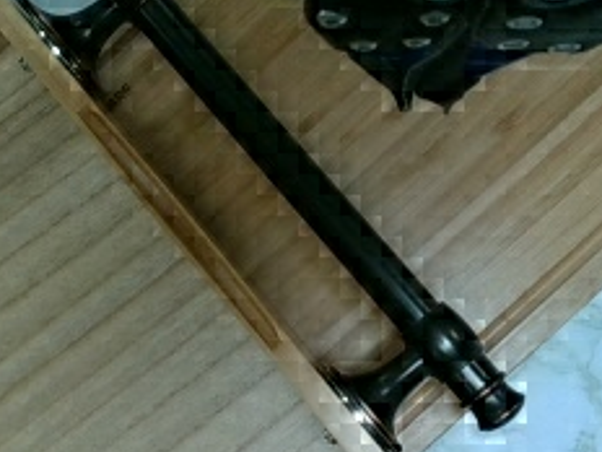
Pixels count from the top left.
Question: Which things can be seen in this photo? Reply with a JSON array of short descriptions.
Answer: ["dark glossy bar with mounting posts", "wooden board", "dark object with shiny metallic ovals", "pale marbled surface", "wood-grained surface"]

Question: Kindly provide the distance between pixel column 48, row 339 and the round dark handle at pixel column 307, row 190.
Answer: It comes to 0.169 m.

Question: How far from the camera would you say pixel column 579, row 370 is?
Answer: Roughly 0.426 m from the viewpoint.

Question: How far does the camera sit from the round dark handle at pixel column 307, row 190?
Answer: Estimated at 0.374 m.

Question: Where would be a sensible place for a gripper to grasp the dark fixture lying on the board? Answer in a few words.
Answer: Around the middle of its straight bar

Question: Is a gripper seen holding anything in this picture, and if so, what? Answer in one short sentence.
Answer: No, no gripper can be clearly seen holding anything.

